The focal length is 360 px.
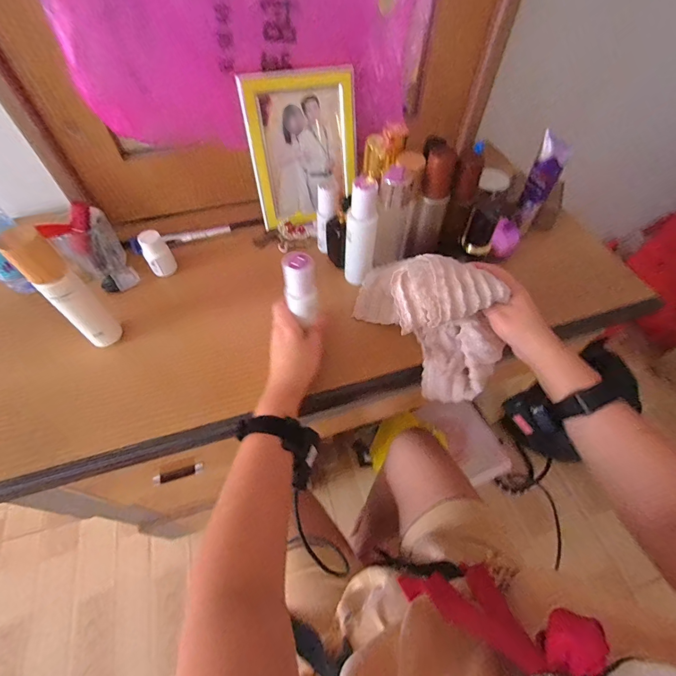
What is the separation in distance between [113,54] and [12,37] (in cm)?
11.3

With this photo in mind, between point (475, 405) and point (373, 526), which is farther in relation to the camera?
point (475, 405)

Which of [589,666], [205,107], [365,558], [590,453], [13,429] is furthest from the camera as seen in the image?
[365,558]

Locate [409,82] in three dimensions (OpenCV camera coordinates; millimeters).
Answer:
(111, -398, 555)

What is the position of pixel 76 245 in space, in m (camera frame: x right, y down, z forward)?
(-0.382, -0.135, 0.519)

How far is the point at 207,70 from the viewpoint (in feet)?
1.561

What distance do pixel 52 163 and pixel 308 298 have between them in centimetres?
41.6

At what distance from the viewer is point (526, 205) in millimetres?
581

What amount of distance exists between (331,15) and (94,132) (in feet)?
1.190

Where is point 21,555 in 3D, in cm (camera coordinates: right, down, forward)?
(-88.3, 60.6, 99.2)

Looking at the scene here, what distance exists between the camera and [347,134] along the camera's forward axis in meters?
0.576

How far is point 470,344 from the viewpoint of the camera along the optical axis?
43.1 centimetres

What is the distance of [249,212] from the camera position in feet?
2.190

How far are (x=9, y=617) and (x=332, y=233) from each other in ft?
4.192

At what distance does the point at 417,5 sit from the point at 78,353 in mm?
664

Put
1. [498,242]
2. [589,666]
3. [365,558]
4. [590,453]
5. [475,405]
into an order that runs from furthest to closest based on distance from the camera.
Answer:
1. [475,405]
2. [365,558]
3. [498,242]
4. [590,453]
5. [589,666]

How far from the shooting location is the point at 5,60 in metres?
0.409

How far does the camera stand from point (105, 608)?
0.911m

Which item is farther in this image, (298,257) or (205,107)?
(205,107)

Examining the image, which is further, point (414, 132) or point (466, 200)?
point (414, 132)

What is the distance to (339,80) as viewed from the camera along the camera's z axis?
1.730ft

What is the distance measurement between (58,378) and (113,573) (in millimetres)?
774

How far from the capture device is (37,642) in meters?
0.887
